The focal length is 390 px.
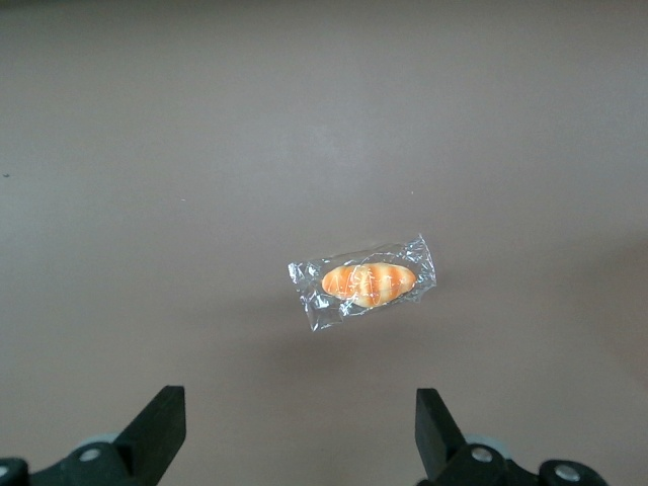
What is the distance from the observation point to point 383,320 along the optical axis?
1.946 feet

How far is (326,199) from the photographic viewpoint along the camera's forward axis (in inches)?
22.44

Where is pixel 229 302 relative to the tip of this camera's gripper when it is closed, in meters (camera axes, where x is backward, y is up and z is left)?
(-0.428, -0.029, 0.135)

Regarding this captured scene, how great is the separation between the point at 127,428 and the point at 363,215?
0.48 m

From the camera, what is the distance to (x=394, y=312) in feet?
1.94

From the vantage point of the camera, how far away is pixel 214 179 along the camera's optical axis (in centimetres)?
56.7

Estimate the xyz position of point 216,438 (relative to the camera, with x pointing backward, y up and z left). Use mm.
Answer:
(-620, -303, 176)

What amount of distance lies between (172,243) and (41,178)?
0.693ft

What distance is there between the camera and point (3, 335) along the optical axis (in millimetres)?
602

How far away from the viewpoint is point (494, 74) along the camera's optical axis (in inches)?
21.46

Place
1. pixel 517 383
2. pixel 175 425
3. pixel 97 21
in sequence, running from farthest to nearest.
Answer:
pixel 517 383
pixel 97 21
pixel 175 425

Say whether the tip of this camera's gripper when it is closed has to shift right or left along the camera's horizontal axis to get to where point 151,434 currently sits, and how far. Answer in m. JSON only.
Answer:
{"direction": "left", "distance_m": 0.041}

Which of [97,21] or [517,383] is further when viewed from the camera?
[517,383]

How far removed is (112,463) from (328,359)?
517mm

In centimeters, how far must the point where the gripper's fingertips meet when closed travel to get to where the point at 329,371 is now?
46.1

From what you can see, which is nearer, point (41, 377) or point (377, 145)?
point (377, 145)

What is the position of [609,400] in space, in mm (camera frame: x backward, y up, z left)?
(-609, -237, -440)

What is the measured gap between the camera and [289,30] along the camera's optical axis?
0.54 m

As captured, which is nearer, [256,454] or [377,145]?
[377,145]

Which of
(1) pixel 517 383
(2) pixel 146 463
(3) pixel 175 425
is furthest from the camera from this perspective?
(1) pixel 517 383

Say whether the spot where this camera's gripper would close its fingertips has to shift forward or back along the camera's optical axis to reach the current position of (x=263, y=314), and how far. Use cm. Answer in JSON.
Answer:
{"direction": "forward", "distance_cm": 43.0}

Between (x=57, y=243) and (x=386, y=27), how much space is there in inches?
22.42

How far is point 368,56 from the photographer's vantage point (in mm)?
544

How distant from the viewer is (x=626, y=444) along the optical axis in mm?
618

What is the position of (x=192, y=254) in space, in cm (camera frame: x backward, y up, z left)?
(-58.3, -0.9, 19.9)

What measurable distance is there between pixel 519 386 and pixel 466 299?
166 millimetres

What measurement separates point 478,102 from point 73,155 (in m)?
0.58
